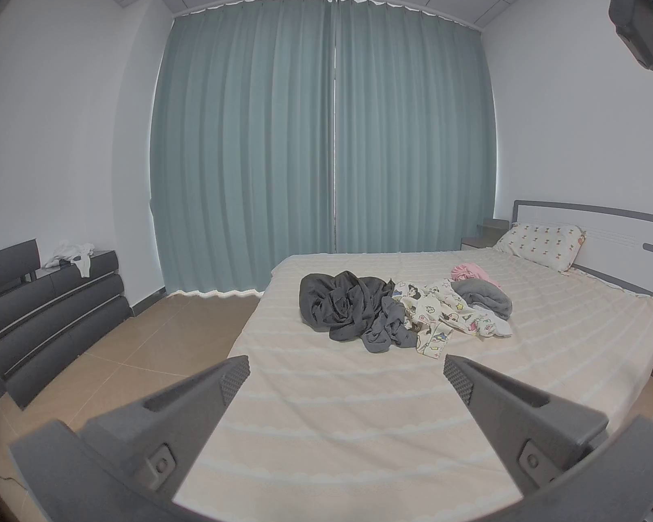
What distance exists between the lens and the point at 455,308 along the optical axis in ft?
1.863

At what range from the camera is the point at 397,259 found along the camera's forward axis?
4.296ft

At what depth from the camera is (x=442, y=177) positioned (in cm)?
166.8

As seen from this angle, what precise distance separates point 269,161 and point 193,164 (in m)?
0.684

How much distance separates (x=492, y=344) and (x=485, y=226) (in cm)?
185.4

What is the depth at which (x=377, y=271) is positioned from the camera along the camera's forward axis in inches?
42.53

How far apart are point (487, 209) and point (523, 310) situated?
5.573 ft

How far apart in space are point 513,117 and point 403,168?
1.263m

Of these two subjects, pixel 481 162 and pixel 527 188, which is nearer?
pixel 527 188

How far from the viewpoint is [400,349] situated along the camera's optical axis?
48.3cm

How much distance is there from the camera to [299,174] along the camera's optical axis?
1614mm

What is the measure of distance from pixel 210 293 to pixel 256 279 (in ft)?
1.681

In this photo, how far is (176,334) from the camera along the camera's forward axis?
122.5 cm

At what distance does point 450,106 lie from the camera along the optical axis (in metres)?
1.475

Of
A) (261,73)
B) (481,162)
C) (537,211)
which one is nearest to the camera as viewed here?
(537,211)

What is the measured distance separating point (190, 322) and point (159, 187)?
4.030ft

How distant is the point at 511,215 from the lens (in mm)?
1518

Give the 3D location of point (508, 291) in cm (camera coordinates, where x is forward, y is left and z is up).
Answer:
(71.8, -78.9, -14.1)

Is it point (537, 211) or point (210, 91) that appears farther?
point (210, 91)

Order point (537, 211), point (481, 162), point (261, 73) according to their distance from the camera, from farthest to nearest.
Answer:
point (481, 162) → point (261, 73) → point (537, 211)

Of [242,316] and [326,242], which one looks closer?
[242,316]

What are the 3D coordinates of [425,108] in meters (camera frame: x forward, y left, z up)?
(1.487, -0.860, 1.367)

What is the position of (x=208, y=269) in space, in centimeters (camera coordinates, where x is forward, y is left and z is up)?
(183.0, 109.9, -8.3)
